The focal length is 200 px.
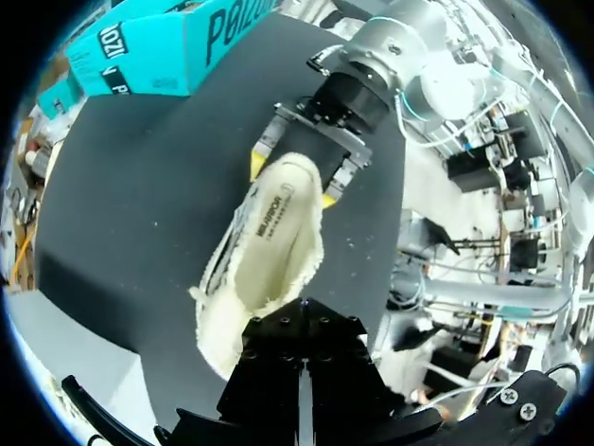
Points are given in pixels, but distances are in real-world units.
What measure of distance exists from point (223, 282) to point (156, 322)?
0.485 ft

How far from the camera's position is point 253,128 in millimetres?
262

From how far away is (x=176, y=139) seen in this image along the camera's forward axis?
0.732 ft

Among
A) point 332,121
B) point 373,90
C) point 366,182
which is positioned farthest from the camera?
point 366,182

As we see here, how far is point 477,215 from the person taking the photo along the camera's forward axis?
6.472ft

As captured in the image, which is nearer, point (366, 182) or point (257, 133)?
point (257, 133)

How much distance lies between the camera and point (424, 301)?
37.09 inches

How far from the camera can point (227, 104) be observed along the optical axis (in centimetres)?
25.2

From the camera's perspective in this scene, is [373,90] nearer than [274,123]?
Yes

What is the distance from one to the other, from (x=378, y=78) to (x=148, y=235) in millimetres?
327

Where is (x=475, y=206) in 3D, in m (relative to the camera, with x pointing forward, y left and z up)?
(1.966, -2.487, 0.261)

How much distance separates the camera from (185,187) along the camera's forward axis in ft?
0.73

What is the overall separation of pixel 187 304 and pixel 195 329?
0.03 metres

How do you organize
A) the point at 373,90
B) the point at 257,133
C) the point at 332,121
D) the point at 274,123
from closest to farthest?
the point at 373,90
the point at 332,121
the point at 274,123
the point at 257,133

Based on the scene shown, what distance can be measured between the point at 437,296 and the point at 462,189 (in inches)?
67.61

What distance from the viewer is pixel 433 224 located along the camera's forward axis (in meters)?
0.84

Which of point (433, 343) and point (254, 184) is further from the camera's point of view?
point (433, 343)

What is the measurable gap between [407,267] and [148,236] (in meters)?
1.05

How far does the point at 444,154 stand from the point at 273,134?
216.5 cm

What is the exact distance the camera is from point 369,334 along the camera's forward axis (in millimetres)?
288

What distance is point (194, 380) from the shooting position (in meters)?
0.19

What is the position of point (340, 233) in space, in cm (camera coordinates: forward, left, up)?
(28.7, -6.3, -1.5)

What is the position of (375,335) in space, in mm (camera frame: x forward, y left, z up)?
(291, -137, -198)
